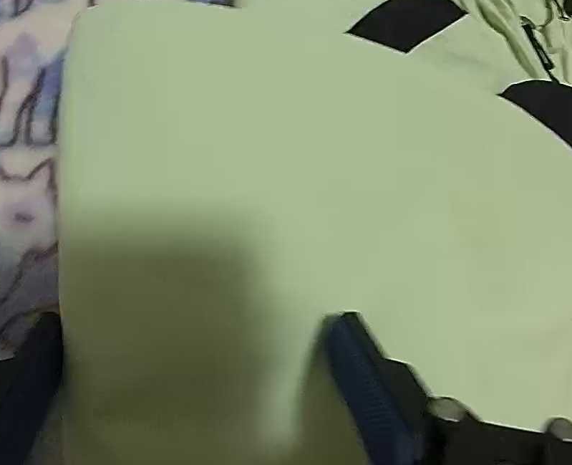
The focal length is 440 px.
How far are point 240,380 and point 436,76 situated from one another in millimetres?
129

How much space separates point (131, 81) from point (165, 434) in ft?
0.34

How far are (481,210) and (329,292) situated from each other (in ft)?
0.22

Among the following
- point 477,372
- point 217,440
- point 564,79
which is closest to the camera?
point 217,440

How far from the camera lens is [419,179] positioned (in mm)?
144

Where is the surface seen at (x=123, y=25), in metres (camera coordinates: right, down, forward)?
(-0.053, -0.071, 0.131)

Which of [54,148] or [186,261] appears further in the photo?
[54,148]

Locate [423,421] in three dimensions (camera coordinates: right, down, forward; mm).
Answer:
(28, 37, 79)

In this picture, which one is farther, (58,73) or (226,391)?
(58,73)

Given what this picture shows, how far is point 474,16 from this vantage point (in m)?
0.20

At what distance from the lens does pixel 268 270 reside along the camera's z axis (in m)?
0.12

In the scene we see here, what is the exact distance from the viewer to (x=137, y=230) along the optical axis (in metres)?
0.12

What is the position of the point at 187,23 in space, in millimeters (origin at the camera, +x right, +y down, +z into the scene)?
(-32, -72, 137)

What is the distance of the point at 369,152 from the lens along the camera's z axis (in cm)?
14.1

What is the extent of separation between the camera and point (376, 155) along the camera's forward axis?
0.14 m

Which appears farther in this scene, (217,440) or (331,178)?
(331,178)

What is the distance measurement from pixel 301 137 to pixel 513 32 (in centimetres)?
18.8

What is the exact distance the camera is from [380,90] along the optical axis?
14.8cm

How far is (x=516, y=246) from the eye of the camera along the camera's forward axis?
0.494ft

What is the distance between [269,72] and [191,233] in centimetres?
6.1

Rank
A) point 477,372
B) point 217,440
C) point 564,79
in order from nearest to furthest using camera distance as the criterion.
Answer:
point 217,440, point 477,372, point 564,79

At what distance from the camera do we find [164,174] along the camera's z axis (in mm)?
121

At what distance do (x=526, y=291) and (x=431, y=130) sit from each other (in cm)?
7.0
